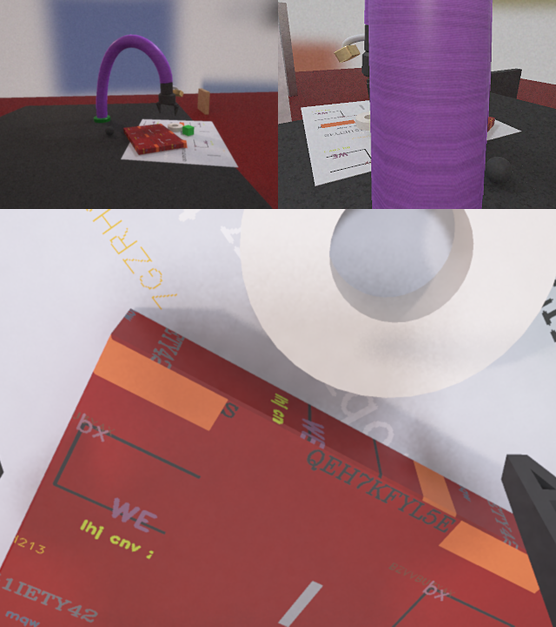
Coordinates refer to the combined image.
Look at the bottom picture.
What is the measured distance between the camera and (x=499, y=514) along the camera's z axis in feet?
0.597

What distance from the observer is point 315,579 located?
0.179 meters

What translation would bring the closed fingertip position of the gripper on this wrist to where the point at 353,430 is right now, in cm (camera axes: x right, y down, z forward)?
(2.7, -0.4, 7.7)

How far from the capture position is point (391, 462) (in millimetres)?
171

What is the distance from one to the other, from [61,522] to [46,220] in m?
0.081

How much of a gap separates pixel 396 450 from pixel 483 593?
0.051 metres

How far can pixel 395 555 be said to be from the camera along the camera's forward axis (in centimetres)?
17.3

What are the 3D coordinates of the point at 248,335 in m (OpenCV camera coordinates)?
(-0.008, -0.023, 0.163)

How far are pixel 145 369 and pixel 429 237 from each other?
0.078 metres

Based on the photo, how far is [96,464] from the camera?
0.531 feet

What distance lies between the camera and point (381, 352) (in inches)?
5.66

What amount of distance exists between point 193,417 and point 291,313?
3.7 cm

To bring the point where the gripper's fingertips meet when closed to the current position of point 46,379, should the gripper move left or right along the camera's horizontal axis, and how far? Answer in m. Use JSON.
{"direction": "left", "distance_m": 0.061}

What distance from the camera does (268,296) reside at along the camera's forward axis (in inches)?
5.44

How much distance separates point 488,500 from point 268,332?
0.093m

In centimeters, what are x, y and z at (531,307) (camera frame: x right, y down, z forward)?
(5.9, -2.6, 13.7)

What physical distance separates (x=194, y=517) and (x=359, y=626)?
65 millimetres

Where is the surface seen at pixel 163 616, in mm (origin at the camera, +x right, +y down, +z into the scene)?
(-36, 62, 189)

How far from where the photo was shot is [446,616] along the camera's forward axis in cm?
18.5

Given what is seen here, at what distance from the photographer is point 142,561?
0.584 feet
